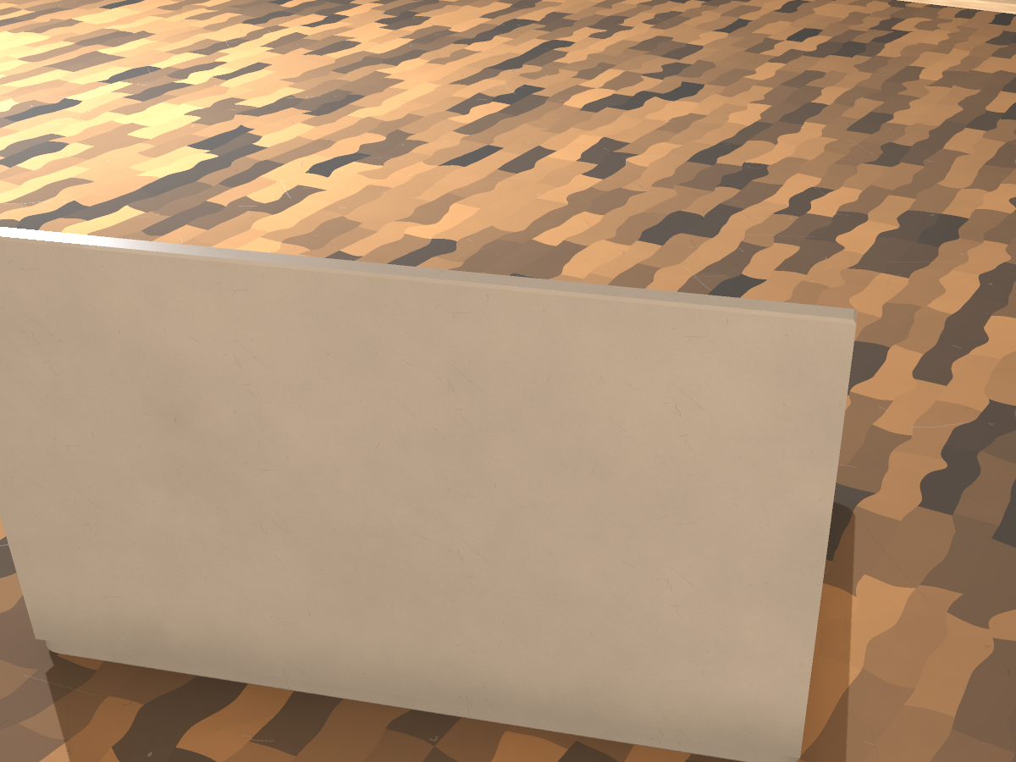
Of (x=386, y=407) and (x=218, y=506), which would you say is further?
(x=218, y=506)

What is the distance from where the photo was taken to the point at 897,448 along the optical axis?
2.542ft

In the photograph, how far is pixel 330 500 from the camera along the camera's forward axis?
0.525m

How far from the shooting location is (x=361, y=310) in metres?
0.474

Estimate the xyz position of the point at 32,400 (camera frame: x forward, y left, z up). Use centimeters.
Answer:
(53.0, 17.0, -0.7)

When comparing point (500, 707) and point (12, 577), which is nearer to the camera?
point (500, 707)

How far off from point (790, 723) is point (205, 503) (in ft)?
0.744

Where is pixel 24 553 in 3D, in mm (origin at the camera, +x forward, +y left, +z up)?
(577, 189, -67)

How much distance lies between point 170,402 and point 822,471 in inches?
8.78

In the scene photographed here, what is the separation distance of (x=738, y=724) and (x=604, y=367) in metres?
0.160

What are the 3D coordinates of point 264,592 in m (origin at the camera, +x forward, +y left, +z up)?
(0.559, 0.092, -0.080)

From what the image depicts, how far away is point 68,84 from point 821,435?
3.644 feet

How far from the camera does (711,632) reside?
519 millimetres

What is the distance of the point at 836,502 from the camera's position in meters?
0.725

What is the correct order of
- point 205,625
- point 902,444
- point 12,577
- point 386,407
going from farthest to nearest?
point 902,444
point 12,577
point 205,625
point 386,407

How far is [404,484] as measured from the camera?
51.3 centimetres

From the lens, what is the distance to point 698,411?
0.467 metres

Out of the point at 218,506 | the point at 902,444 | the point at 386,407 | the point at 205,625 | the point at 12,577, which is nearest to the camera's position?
the point at 386,407

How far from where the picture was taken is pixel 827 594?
2.145ft

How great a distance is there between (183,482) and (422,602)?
9.7 cm

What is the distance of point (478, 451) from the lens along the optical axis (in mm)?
497

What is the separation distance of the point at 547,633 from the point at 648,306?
0.483 ft

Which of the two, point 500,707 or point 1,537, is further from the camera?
point 1,537
